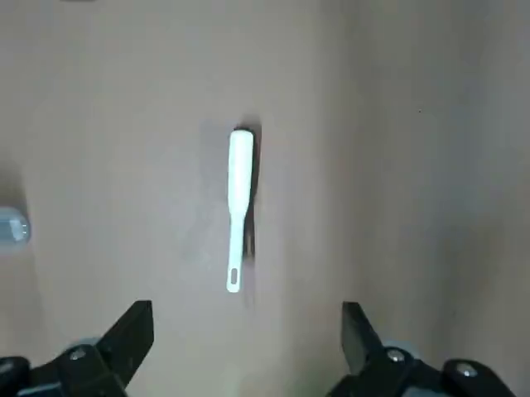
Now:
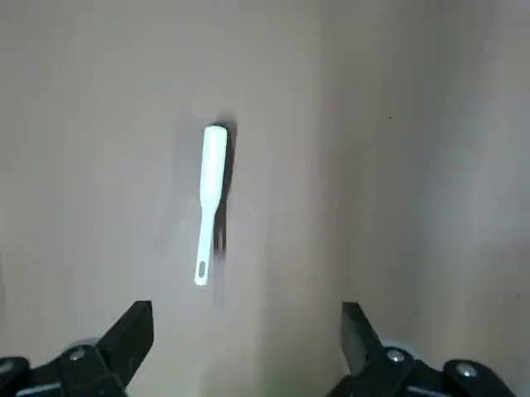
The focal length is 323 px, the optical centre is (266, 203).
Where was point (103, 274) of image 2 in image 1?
[134, 283]
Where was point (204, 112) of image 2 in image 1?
[228, 117]
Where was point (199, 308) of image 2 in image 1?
[232, 314]
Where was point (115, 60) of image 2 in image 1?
[137, 70]
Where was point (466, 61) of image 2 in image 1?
[502, 46]
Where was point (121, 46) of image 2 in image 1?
[142, 55]
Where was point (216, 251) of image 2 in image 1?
[245, 256]
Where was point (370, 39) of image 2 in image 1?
[397, 30]
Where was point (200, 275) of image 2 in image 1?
[233, 282]
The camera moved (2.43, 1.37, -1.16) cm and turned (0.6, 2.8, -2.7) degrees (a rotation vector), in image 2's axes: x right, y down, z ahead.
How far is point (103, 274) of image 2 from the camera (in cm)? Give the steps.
Match in image 1: (134, 283)
Lens distortion: small
With the camera's turn undone = (134, 283) rotated by (-0.6, -2.8, 2.7) degrees = (111, 282)
Shift in x = 111 − 103 = 8 px, too small to triangulate
Depth ≈ 64.9 cm
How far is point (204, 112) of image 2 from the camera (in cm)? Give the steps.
Match in image 1: (228, 117)
Lens distortion: small
With the camera's turn undone = (228, 117) rotated by (-0.6, -2.8, 2.7) degrees = (216, 118)
Shift in x = 216 − 204 = 12 px
Pixels from centre = 216 − 266 = -50 px
Depth = (focal length × move right − pixels from centre × move ahead) ÷ shift = (323 × 2.43 − (-50) × (-1.16)) ÷ 12 = (784.89 − 58) ÷ 12 = 726.89 ÷ 12 = 60.6 cm
